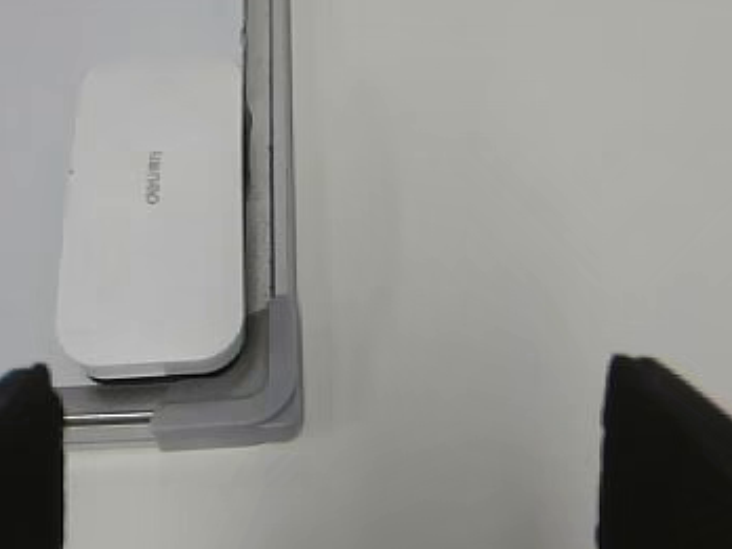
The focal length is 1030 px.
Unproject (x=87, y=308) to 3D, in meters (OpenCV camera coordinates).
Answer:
(-0.094, 0.011, 0.347)

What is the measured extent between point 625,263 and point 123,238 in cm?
18.5

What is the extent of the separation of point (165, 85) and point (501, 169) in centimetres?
13.8

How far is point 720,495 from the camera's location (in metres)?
0.092

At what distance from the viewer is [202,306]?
347 mm

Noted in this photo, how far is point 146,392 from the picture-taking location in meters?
0.351

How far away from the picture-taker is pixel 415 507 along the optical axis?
1.125 feet

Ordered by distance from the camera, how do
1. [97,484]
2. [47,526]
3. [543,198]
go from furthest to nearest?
[543,198]
[97,484]
[47,526]

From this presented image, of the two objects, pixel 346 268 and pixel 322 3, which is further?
pixel 322 3

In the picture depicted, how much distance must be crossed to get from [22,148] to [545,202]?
0.210m

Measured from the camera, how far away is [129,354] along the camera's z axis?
0.337 m

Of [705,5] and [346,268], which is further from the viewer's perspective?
[705,5]

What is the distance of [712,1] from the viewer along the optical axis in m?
0.459

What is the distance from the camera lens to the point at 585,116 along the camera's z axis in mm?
425

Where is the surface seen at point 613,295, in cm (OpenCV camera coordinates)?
(9.1, 0.7, 38.3)

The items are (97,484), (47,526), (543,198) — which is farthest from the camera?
(543,198)

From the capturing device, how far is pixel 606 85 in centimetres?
43.4

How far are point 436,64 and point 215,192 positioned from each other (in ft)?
0.406

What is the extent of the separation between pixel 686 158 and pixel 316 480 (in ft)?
0.645

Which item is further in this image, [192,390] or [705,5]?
[705,5]

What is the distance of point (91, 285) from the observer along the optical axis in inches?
13.84

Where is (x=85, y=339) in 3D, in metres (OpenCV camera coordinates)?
(-0.093, 0.021, 0.340)

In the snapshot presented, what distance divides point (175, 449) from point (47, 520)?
0.798 ft
